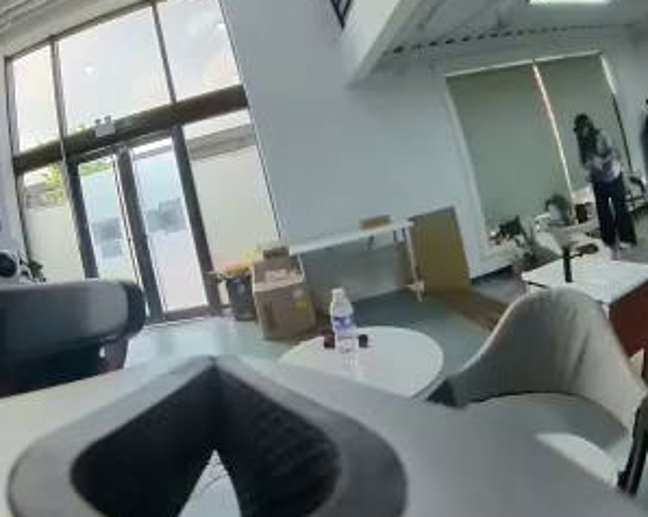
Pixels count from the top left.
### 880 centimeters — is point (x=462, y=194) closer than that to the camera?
yes

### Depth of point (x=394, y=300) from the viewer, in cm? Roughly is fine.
Approximately 366 centimeters.

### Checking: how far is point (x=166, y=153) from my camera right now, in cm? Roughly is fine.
I'd say 344 centimeters.

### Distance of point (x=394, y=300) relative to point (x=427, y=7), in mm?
About 2888 millimeters, straight-line.

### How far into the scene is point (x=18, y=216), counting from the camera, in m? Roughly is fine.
Looks like 3.10 meters.

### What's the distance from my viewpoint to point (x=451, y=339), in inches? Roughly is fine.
Close to 102 inches.

